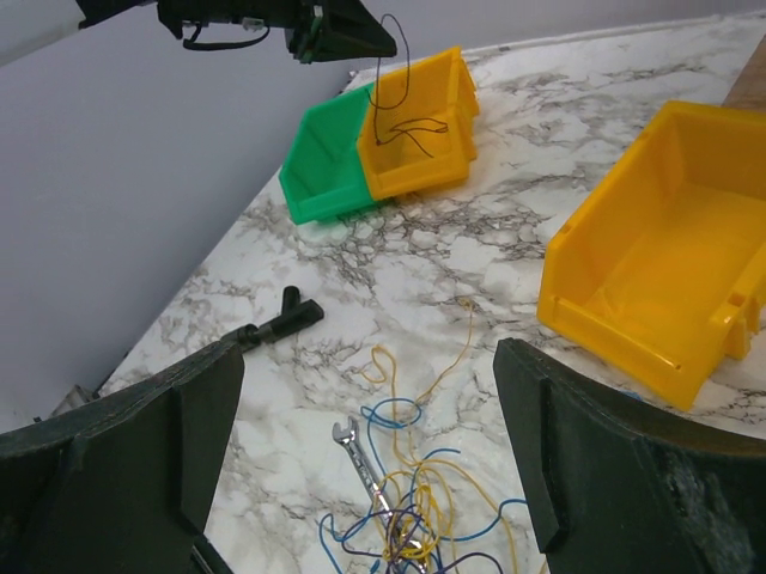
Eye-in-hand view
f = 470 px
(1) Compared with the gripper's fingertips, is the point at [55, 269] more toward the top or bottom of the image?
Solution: The point at [55, 269] is nearer the top of the image than the gripper's fingertips.
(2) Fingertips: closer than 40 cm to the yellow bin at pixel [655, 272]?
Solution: Yes.
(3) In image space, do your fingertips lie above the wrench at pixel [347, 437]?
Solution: Yes.
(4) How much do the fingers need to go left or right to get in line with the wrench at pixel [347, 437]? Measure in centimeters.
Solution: Probably 2.7 cm left.
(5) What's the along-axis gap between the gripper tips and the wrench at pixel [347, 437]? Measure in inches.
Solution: 3.4 in in the pointing direction.
